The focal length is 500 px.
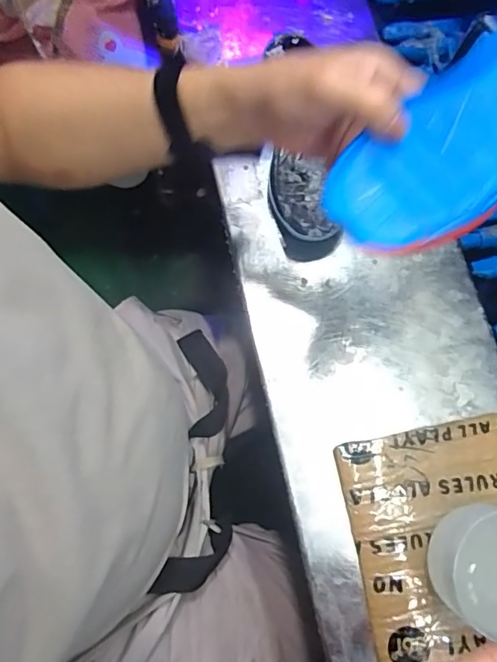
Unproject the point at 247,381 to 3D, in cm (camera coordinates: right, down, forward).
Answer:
(0.2, 6.5, 66.4)

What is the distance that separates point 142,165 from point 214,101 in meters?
0.09

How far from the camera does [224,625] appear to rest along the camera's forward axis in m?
0.57

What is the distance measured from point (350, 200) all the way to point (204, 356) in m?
0.34

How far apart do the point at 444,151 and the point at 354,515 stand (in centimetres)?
31.2

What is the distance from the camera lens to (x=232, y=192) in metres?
0.55

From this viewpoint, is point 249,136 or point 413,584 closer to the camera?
point 249,136

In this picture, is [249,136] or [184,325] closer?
[249,136]

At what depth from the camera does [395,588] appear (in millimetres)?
424

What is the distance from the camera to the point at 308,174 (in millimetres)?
531

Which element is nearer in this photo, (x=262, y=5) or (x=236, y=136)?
(x=236, y=136)

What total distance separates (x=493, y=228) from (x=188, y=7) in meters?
0.47

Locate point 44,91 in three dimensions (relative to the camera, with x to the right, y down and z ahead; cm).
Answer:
(-15.5, -18.6, 40.1)

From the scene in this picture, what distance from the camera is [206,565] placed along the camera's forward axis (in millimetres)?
532

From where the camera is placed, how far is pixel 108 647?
0.49 meters

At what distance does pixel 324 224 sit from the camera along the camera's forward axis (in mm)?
515

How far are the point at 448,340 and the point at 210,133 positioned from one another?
305mm

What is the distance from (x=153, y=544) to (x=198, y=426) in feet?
0.44

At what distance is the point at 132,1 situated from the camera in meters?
0.87

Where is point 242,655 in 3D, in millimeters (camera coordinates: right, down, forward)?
(-3, 361, 571)

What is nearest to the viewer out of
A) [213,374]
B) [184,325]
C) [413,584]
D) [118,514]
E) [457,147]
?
[457,147]

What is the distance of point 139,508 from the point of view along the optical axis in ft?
1.29

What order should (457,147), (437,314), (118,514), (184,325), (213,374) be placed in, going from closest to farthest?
(457,147) → (118,514) → (437,314) → (213,374) → (184,325)
